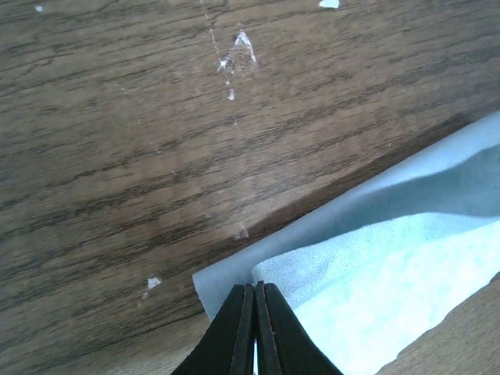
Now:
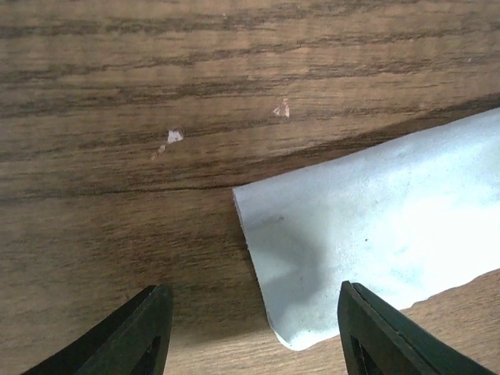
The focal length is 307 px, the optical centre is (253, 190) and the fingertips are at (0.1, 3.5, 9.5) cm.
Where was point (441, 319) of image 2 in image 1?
[424, 361]
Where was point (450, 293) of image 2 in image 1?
[426, 336]
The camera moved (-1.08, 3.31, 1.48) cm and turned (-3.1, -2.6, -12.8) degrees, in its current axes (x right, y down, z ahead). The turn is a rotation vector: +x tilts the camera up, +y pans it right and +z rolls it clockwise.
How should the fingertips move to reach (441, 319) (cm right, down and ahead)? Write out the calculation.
Match in image 1: (424, 361)
Lens distortion: small
Without the rotation = (424, 361) rotated by (3.1, 2.6, 12.8) degrees = (396, 378)
Disparity in y = 378 - 319 = 59 px
Pixels from centre = 378 - 190 = 188 px
Depth = (focal length * move down - pixels from centre * move ahead) / disparity = (307 * 3.31 - 188 * 1.48) / 59 = (1016.17 - 278.24) / 59 = 737.93 / 59 = 12.5 cm
Right of the camera = (x - centre x) * depth / focal length = (441 - 253) * 12.5 / 307 = 7.7 cm
Down from the camera = (y - centre y) * depth / focal length = (319 - 190) * 12.5 / 307 = 5.3 cm
From the fingertips = (right, down, depth) - fingertips = (7.7, 5.3, 12.5) - (0.1, 3.5, 9.5) = (7.6, 1.8, 3.0) cm
Between the fingers? no
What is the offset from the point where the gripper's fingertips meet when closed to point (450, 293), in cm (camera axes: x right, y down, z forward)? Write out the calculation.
Match in image 1: (426, 336)
Lens distortion: small
Without the rotation = (426, 336) rotated by (3.1, 2.6, 12.8) degrees = (405, 355)
Disparity in y = 355 - 293 = 62 px
Pixels from centre = 355 - 190 = 165 px
Depth = (focal length * move down - pixels from centre * move ahead) / disparity = (307 * 3.31 - 165 * 1.48) / 62 = (1016.17 - 244.2) / 62 = 771.97 / 62 = 12.5 cm
Right of the camera = (x - centre x) * depth / focal length = (450 - 253) * 12.5 / 307 = 8.0 cm
Down from the camera = (y - centre y) * depth / focal length = (293 - 190) * 12.5 / 307 = 4.2 cm
From the fingertips = (right, down, depth) - fingertips = (8.0, 4.2, 12.5) - (0.1, 3.5, 9.5) = (7.9, 0.7, 3.0) cm
Between the fingers? no
